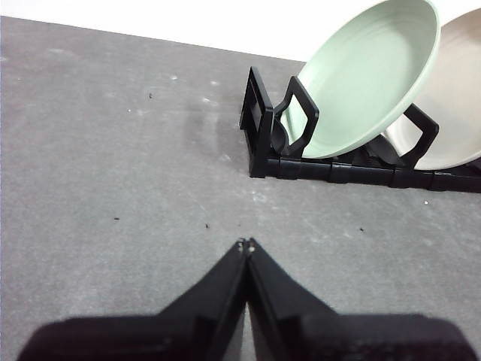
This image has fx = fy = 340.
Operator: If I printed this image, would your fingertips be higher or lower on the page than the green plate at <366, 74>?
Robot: lower
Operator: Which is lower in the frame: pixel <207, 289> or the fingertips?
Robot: pixel <207, 289>
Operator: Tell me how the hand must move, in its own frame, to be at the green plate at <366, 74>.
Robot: right: 13.4 cm, then up: 4.9 cm, then forward: 28.3 cm
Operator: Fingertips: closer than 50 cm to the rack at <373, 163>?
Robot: yes
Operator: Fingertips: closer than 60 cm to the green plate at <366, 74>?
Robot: yes
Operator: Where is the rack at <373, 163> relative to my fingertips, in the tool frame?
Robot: right: 14.9 cm, then down: 4.9 cm, then forward: 26.7 cm
